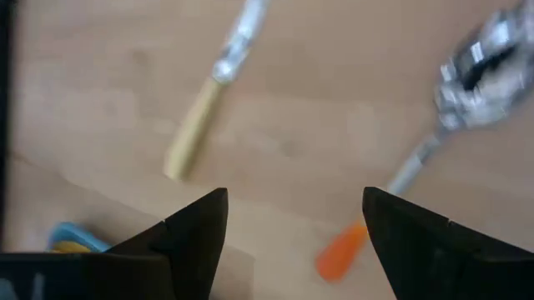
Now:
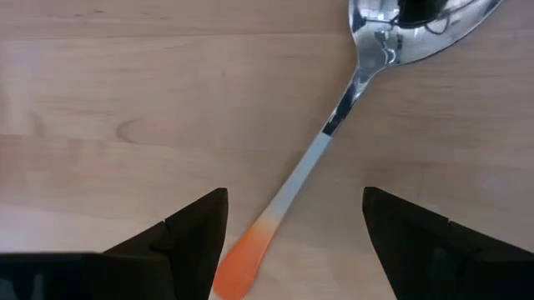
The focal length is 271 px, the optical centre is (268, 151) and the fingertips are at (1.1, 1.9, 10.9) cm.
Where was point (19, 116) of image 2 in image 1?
[232, 132]
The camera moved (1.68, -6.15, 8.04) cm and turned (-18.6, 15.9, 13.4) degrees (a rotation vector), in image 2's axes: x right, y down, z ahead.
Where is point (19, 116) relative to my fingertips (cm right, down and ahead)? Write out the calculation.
Same point in image 1: (232, 132)
Lens distortion: small
Without the rotation = (232, 132) rotated by (18.6, -15.9, -13.4) degrees = (128, 53)
Parallax in x = 128 - 19 = 109 px
Pixels from centre = 128 - 268 = -140 px
Depth = (focal length * move right - pixels from centre * move ahead) / parallax = (271 * 1.68 - (-140) * 8.04) / 109 = (455.28 - (-1125.6)) / 109 = 1580.88 / 109 = 14.5 cm
Right of the camera: about -13.5 cm
Down from the camera: about -1.9 cm
Offset = (right, down, depth) - fingertips = (-13.5, -1.9, 14.5) - (1.1, 1.9, 10.9) = (-14.6, -3.8, 3.6) cm
Between the fingers? no
